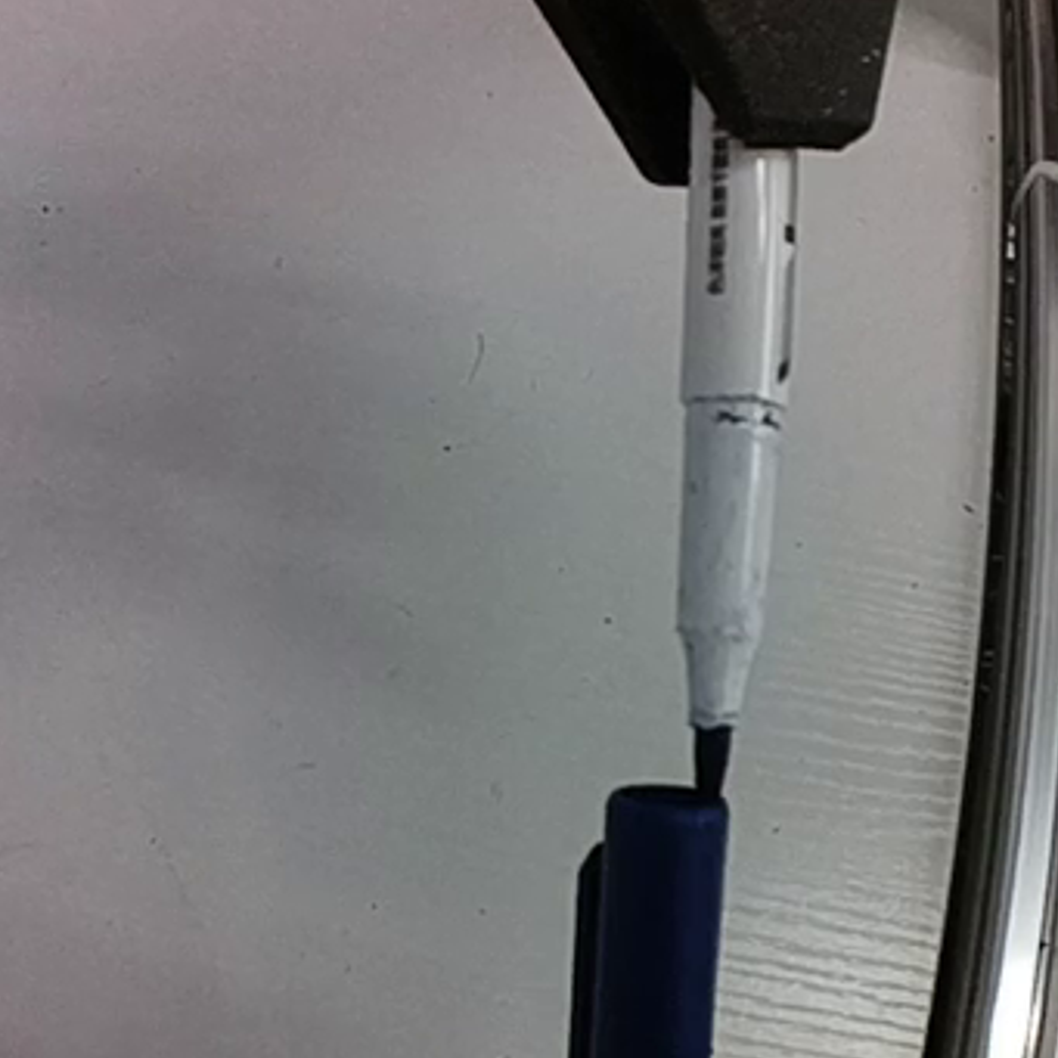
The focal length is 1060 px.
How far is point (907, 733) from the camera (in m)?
0.255
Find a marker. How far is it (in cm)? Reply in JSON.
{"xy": [739, 187], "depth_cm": 8.9}
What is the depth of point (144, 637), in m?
0.249
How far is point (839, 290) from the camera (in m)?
0.308
